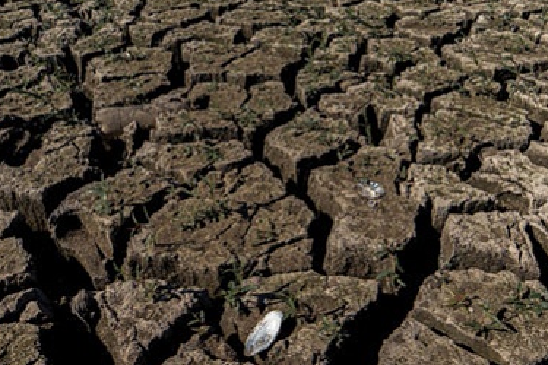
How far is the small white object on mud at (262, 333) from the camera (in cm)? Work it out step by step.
Opposite edges: (281, 310), (248, 356)
Actual span ≈ 15.1 cm
Span in the image = √((281 - 248)² + (356 - 310)²) = 57 px
Focal length ≈ 540 px
Depth = focal length × actual span / span in the image = 540 × 15.1 / 57 = 143.1 cm
